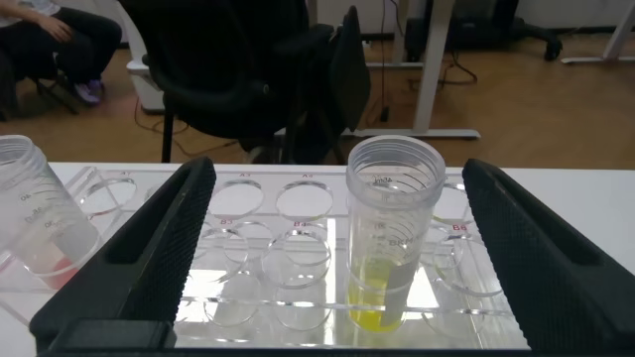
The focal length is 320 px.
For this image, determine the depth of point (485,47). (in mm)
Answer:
2610
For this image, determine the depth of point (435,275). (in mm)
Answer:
201
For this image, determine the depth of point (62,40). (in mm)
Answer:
1674
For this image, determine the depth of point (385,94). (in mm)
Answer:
2032
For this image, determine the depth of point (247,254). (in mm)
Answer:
219
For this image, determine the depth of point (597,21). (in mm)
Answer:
2682
